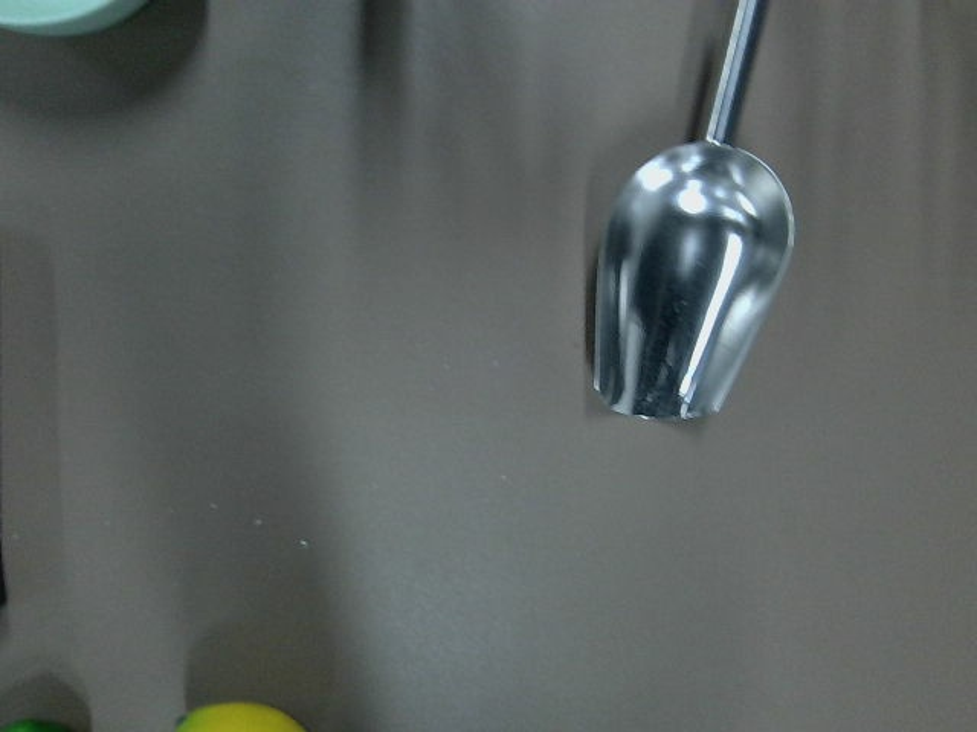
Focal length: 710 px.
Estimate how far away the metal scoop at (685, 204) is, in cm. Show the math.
True size ≈ 8.8 cm
Edge pixels: (627, 186), (792, 237)
Apparent size = √((792 − 627)² + (237 − 186)²) = 173 px
Distance = focal length × true size ÷ apparent size = 710 × 8.8 ÷ 173 = 36.1 cm
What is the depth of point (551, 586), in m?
0.395
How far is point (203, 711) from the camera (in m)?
0.355
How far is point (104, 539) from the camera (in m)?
0.369
